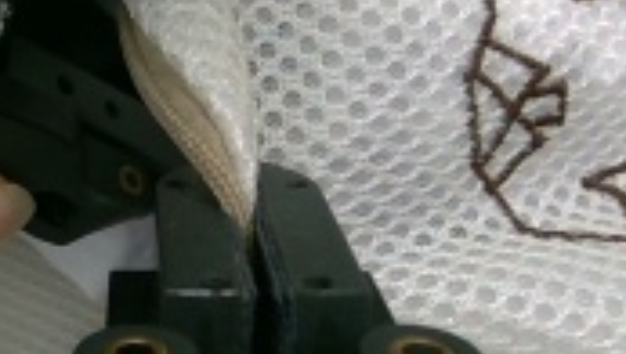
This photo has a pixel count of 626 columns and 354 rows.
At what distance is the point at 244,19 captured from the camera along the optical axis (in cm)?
13.9

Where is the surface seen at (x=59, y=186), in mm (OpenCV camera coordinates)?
(-38, 1, 112)

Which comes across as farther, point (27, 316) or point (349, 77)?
point (27, 316)

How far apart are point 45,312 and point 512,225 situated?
10.3 cm

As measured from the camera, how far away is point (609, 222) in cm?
16.6

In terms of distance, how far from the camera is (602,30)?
16.8 cm

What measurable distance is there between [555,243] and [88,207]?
0.087 metres

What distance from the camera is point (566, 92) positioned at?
0.164 meters

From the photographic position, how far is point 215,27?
0.129 meters

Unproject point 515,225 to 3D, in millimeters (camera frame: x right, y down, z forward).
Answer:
(37, 9, 158)

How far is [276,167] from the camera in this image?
0.129 m

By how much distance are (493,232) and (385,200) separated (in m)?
0.022

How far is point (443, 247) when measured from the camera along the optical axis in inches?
5.97

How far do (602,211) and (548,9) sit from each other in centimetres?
4.1

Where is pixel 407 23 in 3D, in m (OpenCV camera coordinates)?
(0.016, -0.028, 0.149)

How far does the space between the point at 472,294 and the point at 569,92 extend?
4.6 cm

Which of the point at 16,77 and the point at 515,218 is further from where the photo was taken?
the point at 515,218

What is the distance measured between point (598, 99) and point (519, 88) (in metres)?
0.019

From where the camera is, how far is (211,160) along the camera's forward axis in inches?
4.61

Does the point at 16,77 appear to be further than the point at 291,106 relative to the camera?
No

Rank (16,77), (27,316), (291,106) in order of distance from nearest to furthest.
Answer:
(16,77) < (291,106) < (27,316)

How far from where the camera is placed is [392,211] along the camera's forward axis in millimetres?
151

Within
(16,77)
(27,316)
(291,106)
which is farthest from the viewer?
(27,316)
